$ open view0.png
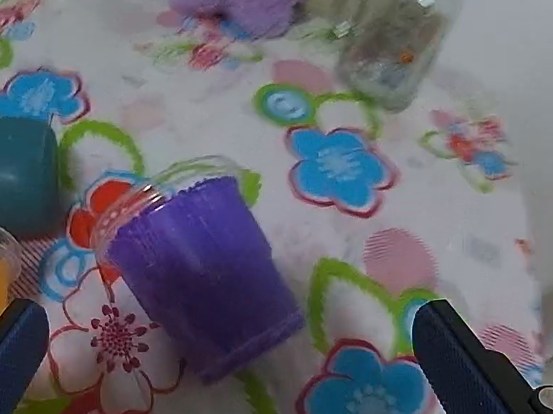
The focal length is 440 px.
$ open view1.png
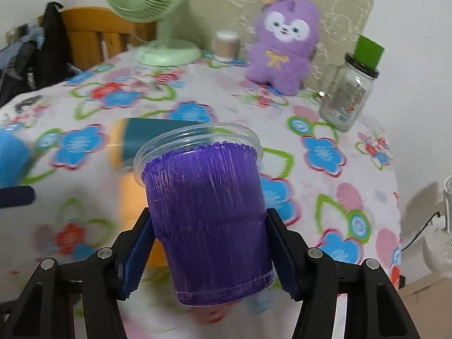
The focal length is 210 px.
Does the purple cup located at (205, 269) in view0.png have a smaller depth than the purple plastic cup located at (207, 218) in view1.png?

no

